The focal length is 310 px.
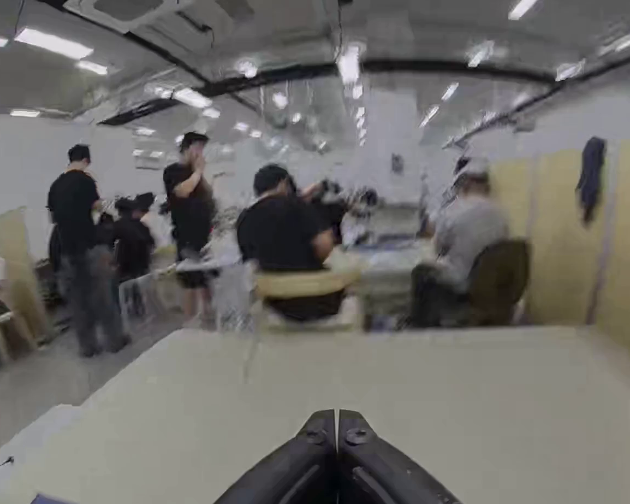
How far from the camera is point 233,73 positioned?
636.1 centimetres

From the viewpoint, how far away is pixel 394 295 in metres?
2.20

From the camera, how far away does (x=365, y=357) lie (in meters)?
1.07

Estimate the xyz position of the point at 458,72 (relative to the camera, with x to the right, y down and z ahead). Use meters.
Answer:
(3.000, -4.002, 5.582)

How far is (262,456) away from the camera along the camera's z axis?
24.64 inches

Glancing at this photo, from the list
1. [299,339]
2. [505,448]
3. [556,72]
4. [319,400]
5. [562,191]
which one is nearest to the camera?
[505,448]

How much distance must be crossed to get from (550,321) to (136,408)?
2.40m

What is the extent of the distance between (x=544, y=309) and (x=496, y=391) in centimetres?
153.8

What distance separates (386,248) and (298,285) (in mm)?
2014

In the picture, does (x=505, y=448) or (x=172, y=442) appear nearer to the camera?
(x=505, y=448)

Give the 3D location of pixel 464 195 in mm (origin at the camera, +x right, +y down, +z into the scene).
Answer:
(949, -376, 1813)

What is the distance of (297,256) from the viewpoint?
1.54 meters

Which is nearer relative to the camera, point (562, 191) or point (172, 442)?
point (172, 442)

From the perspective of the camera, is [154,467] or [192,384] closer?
[154,467]

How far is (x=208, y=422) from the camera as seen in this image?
748mm

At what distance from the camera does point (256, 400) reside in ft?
2.80

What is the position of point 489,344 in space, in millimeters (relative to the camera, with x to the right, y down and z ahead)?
(691, 358, 1057)

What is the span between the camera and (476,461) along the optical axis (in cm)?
52.5

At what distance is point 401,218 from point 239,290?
4888mm

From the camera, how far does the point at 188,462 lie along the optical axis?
59.9 centimetres

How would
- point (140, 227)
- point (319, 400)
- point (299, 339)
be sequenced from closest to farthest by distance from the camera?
point (319, 400), point (299, 339), point (140, 227)

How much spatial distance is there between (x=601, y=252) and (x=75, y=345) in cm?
409.6

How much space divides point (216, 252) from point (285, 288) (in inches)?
35.60
